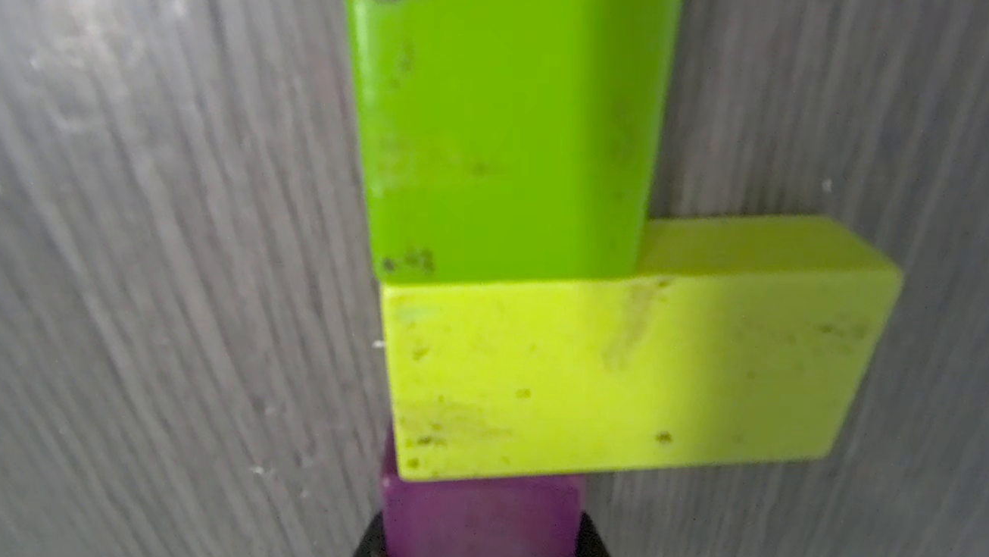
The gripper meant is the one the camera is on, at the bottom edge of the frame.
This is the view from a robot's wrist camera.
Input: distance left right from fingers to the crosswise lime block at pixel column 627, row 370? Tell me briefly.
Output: Best guess: 1.6 centimeters to the right.
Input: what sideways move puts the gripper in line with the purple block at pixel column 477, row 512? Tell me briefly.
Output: 0.2 centimeters to the left, more or less.
